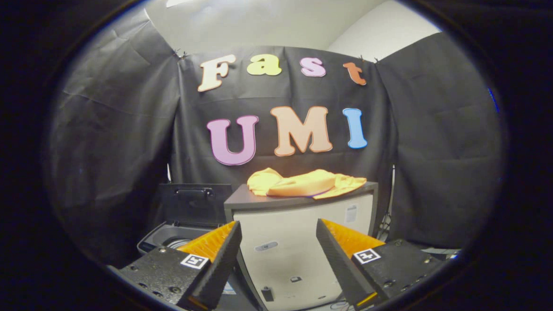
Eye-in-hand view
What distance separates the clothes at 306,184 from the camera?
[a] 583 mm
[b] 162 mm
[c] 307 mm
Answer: [c]
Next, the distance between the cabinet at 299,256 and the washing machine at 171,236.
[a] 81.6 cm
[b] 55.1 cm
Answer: [b]
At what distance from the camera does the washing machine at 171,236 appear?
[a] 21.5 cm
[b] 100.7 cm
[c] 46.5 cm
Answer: [c]
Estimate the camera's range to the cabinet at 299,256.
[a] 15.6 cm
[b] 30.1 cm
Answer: [b]
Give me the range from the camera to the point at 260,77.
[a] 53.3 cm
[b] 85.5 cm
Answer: [b]
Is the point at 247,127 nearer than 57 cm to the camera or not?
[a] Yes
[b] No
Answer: [b]
